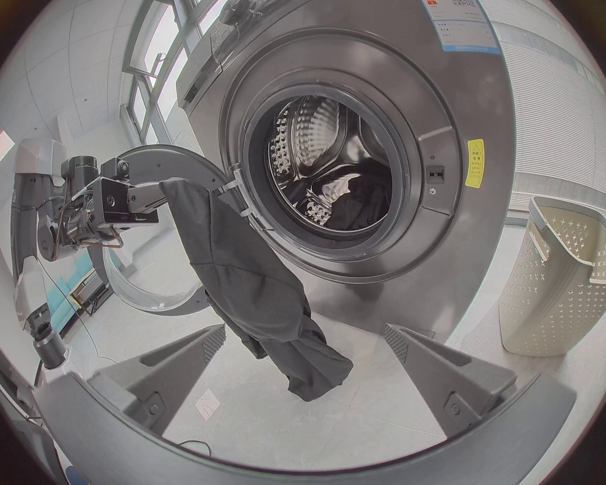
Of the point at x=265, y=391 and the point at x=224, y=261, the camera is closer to the point at x=224, y=261.
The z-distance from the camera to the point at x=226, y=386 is 17.1 inches.
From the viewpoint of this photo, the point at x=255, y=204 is 16.1 inches away.
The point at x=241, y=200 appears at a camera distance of 15.9 inches.
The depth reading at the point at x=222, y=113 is 10.5 inches.
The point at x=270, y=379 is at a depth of 17.2 inches.
